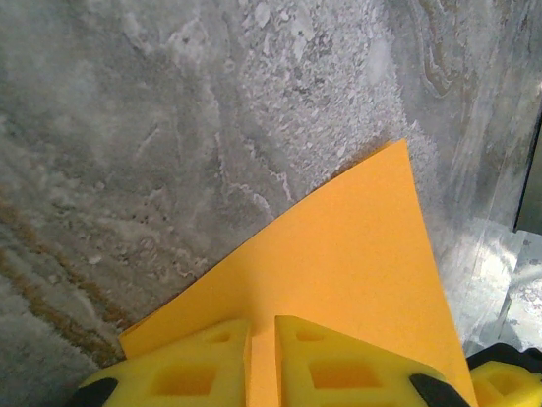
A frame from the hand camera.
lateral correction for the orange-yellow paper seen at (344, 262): Right.
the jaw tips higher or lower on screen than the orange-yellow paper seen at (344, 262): Lower.
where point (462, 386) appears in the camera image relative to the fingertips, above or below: Below.
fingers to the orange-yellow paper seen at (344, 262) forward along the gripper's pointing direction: 1.1 in.
